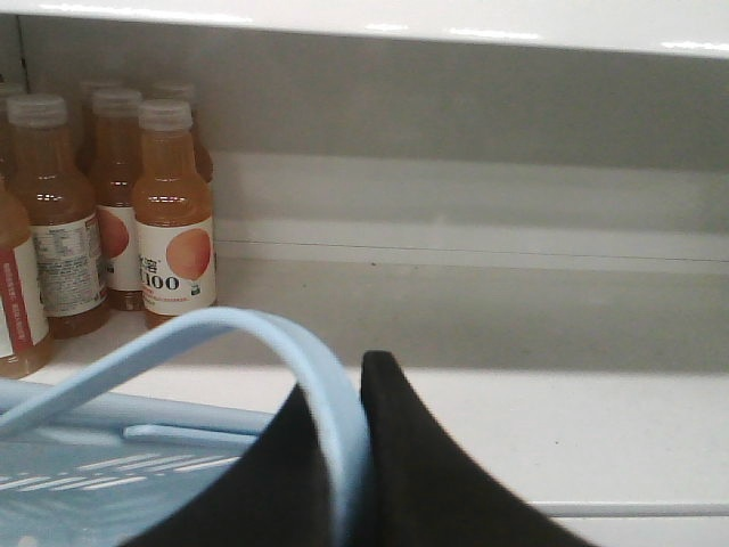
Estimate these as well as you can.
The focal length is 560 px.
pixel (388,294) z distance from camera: 23in.
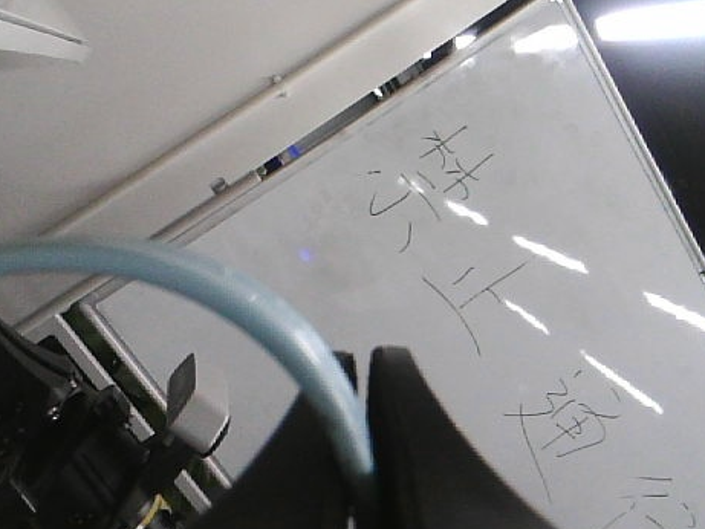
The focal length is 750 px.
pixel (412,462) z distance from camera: 3in.
